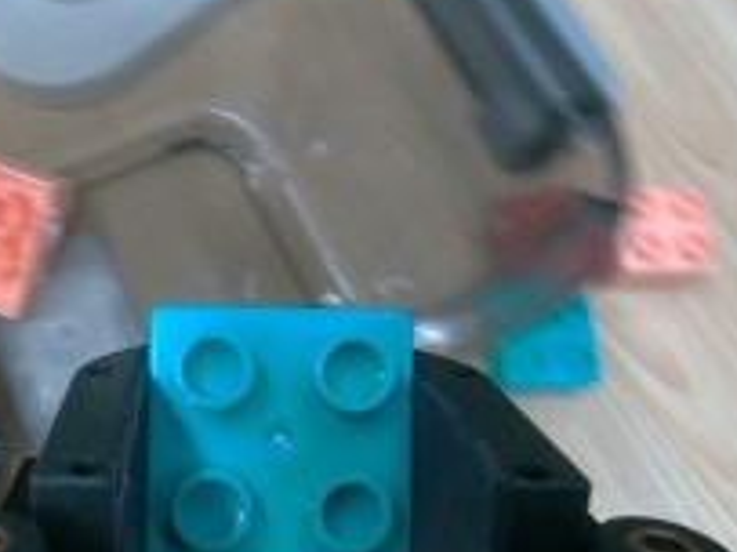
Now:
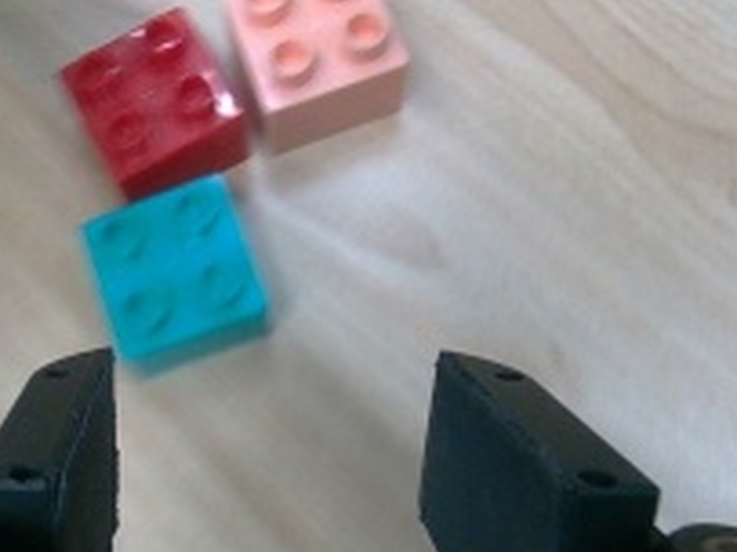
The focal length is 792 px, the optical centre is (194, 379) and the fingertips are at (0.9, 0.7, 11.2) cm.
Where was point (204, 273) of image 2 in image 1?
[572, 348]
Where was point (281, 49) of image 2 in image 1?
[646, 235]
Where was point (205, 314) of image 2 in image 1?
[567, 370]
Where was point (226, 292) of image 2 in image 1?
[579, 363]
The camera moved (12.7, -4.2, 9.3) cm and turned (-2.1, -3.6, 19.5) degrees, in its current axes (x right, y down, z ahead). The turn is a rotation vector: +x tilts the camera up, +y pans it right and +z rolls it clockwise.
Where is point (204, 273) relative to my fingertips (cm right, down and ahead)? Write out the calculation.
Same point in image 1: (572, 348)
Lens distortion: small
Without the rotation = (572, 348) rotated by (2.1, 3.6, -19.5) degrees = (598, 180)
Disparity in x = 598 - 204 = 394 px
Pixels from centre = 598 - 194 = 404 px
Depth = (focal length * move right - pixels from centre * move ahead) / disparity = (792 * 12.7 - 404 * 9.3) / 394 = (10058.4 - 3757.2) / 394 = 6301.2 / 394 = 16.0 cm
Right of the camera = (x - centre x) * depth / focal length = (204 - 194) * 16.0 / 792 = 0.2 cm
Down from the camera = (y - centre y) * depth / focal length = (273 - 379) * 16.0 / 792 = -2.1 cm
From the fingertips = (right, down, depth) - fingertips = (0.2, -2.1, 16.0) - (0.9, 0.7, 11.2) = (-0.7, -2.8, 4.8) cm
Between the fingers? no
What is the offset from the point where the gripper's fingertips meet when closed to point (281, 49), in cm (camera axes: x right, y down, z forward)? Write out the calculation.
Same point in image 1: (646, 235)
Lens distortion: small
Without the rotation = (646, 235) rotated by (2.1, 3.6, -19.5) degrees = (635, 41)
Disparity in x = 635 - 281 = 354 px
Pixels from centre = 635 - 194 = 441 px
Depth = (focal length * move right - pixels from centre * move ahead) / disparity = (792 * 12.7 - 441 * 9.3) / 354 = (10058.4 - 4101.3) / 354 = 5957.1 / 354 = 16.8 cm
Right of the camera = (x - centre x) * depth / focal length = (281 - 194) * 16.8 / 792 = 1.8 cm
Down from the camera = (y - centre y) * depth / focal length = (49 - 379) * 16.8 / 792 = -7.0 cm
From the fingertips = (right, down, depth) - fingertips = (1.8, -7.0, 16.8) - (0.9, 0.7, 11.2) = (0.9, -7.7, 5.6) cm
Between the fingers? no
